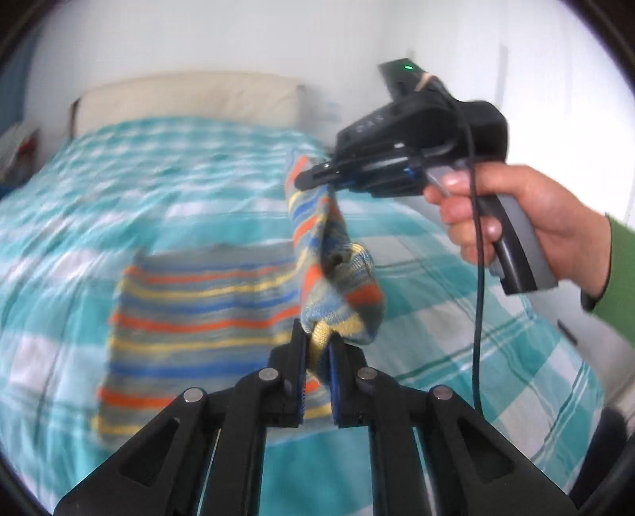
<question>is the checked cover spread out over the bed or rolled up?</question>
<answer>it's spread out over the bed.</answer>
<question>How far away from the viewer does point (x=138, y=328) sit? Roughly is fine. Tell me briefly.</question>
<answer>The photo places point (x=138, y=328) at a depth of 19 cm.</answer>
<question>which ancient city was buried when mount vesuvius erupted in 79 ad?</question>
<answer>pompeii</answer>
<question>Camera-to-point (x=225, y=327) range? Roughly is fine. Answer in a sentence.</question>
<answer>The estimated depth of point (x=225, y=327) from the camera is 23 cm.</answer>
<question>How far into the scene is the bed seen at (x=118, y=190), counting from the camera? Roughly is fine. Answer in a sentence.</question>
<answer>The camera is separated from the bed seen at (x=118, y=190) by 51 cm.</answer>
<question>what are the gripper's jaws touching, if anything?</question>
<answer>the black jaws at the bottom are pinching part of a striped, multicoloured piece of fabric.</answer>
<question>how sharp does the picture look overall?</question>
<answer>a bit soft and blurry</answer>
